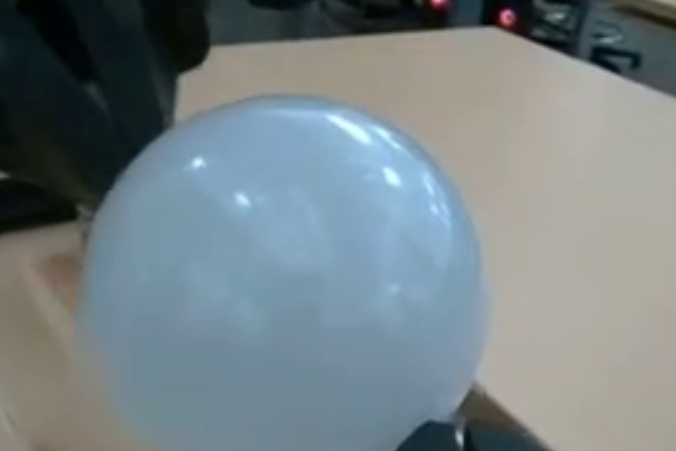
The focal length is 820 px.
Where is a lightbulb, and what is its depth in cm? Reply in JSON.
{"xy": [284, 296], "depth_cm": 10.1}
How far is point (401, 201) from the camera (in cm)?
11.0
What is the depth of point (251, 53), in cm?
117.3
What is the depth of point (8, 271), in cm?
64.2
